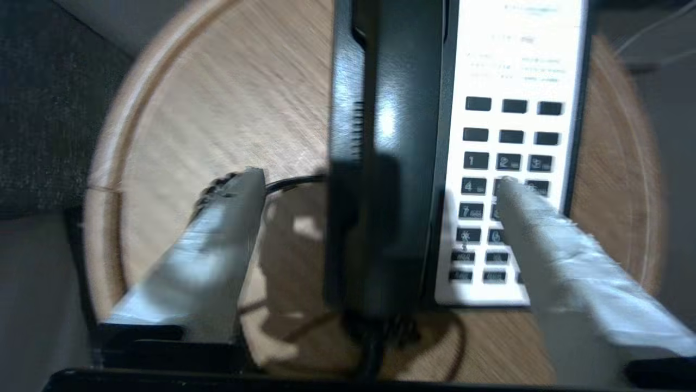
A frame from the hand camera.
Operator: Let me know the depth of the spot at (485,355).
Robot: 0.278 metres
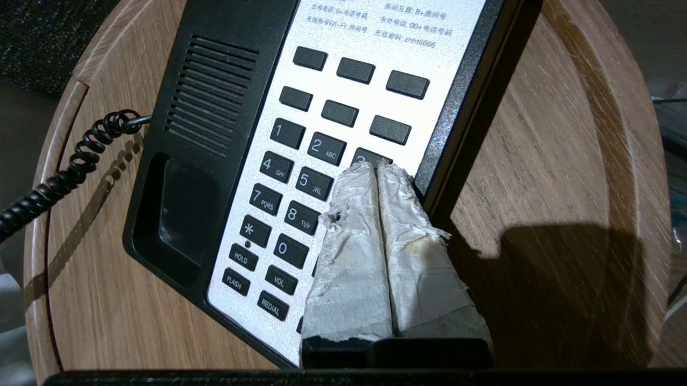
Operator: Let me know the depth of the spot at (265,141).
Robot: 0.150 metres
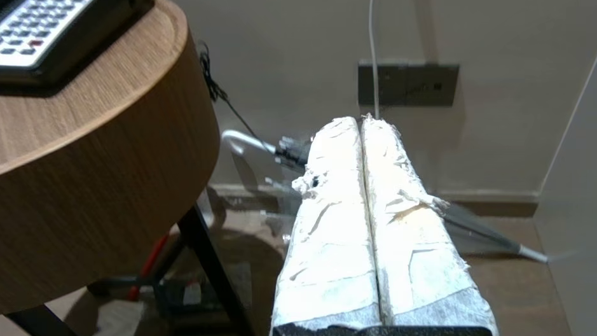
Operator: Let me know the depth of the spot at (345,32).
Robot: 0.674 metres
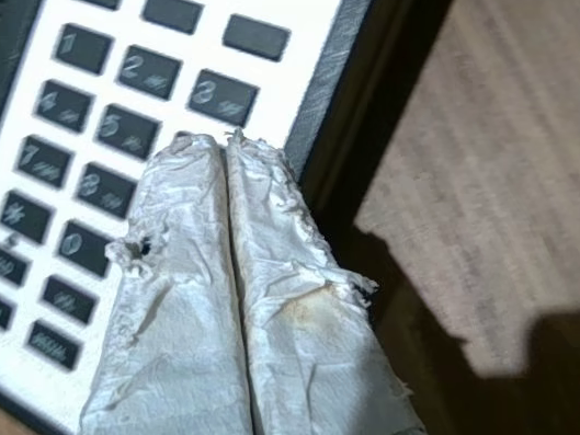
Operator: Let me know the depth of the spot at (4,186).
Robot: 0.174 metres
